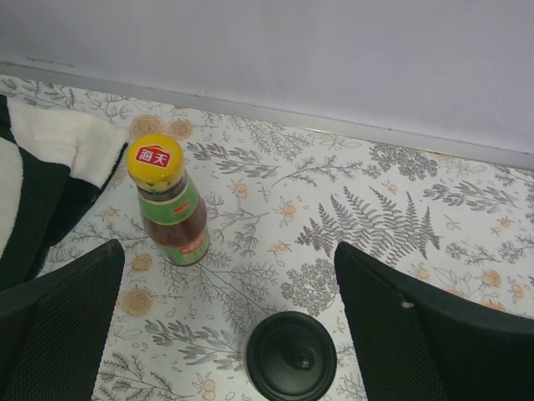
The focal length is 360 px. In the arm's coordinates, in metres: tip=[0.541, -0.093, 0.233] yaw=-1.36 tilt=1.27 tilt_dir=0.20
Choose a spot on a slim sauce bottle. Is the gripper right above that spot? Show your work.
Slim sauce bottle: pixel (173, 208)
Spot straight below the gripper: (223, 310)
Gap right in the picture ≈ -0.036 m
Gap up in the picture ≈ 0.048 m
Picture right, in the arm's axes = (cos(yaw), sin(yaw)) = (cos(-1.36), sin(-1.36)) = (0.209, -0.978)
Picture up, in the arm's axes = (-sin(yaw), cos(yaw)) = (0.978, 0.209)
Move = gap right × picture right + gap up × picture up = -0.036 × (0.209, -0.978) + 0.048 × (0.978, 0.209) = (0.039, 0.045) m
Goal = tip + move = (0.541, -0.093) + (0.039, 0.045) = (0.580, -0.048) m
Distance to move = √(0.039² + 0.045²) = 0.060 m
Lined up (within 0.02 m)? 0.060 ≥ 0.02, so no
